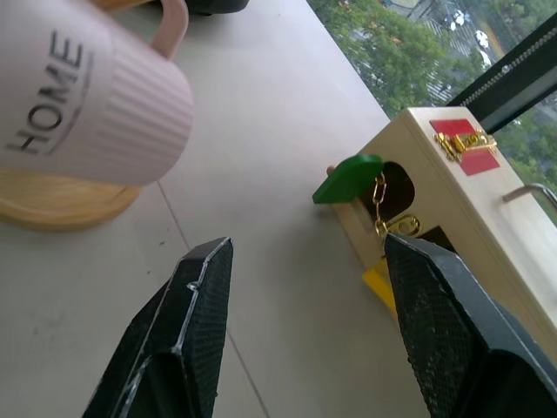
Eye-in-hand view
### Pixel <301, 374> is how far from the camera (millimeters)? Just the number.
256

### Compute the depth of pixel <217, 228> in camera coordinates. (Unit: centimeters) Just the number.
28.7

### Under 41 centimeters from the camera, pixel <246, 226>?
Yes

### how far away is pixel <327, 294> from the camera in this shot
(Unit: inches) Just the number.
12.2

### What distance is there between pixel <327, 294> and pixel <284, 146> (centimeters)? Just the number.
17.3

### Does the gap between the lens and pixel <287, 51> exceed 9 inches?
Yes

